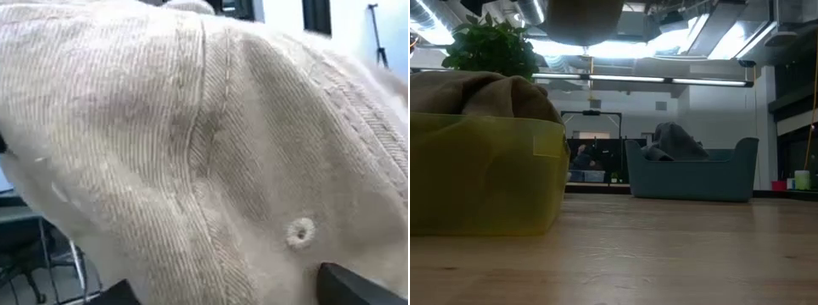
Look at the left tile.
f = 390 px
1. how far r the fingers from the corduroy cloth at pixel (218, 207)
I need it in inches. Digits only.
1.1
